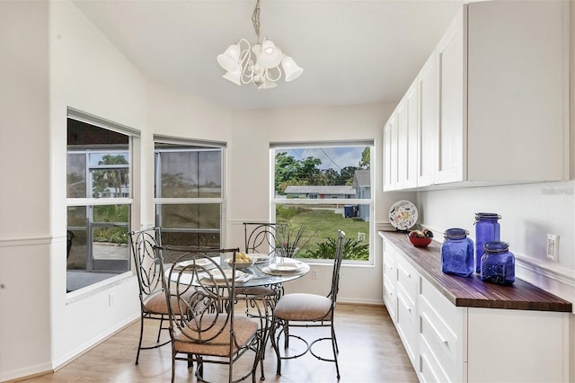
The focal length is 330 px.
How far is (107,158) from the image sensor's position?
3.27 metres

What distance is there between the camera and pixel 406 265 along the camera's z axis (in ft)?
8.14

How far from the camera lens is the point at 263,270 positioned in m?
2.47

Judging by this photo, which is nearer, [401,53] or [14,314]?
[14,314]

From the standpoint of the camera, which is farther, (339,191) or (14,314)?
(339,191)

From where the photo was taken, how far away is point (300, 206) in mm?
4223

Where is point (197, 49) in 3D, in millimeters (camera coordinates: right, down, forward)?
(-867, -1359, 3146)

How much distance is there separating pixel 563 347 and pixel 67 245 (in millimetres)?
3346

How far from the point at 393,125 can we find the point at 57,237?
310 cm

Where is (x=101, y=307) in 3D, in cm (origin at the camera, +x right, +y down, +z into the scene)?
(-170, 105, 298)

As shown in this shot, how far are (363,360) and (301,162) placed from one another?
238 cm

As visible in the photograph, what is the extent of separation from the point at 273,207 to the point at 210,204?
0.80 metres

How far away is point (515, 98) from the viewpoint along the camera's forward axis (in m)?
1.48

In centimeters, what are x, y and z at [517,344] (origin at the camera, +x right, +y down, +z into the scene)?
(97, 65, 139)

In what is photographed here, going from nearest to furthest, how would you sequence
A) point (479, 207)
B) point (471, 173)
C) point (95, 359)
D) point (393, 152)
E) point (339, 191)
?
point (471, 173) < point (479, 207) < point (95, 359) < point (393, 152) < point (339, 191)

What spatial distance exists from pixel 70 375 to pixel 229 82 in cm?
298

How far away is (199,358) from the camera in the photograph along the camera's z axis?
7.11ft

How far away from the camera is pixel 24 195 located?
94.5 inches

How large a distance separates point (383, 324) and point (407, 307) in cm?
97

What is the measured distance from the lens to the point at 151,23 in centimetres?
287

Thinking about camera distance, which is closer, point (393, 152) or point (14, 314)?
point (14, 314)

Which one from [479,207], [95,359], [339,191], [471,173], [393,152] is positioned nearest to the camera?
[471,173]

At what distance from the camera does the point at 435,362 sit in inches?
69.9
